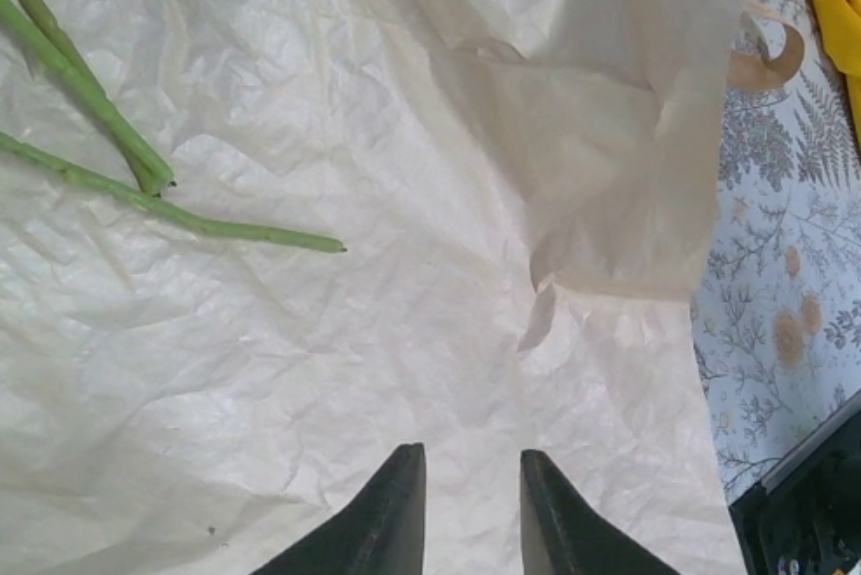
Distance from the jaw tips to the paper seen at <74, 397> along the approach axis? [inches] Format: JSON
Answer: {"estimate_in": 1.8}
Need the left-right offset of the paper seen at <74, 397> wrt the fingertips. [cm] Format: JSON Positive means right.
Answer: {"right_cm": -11.2}
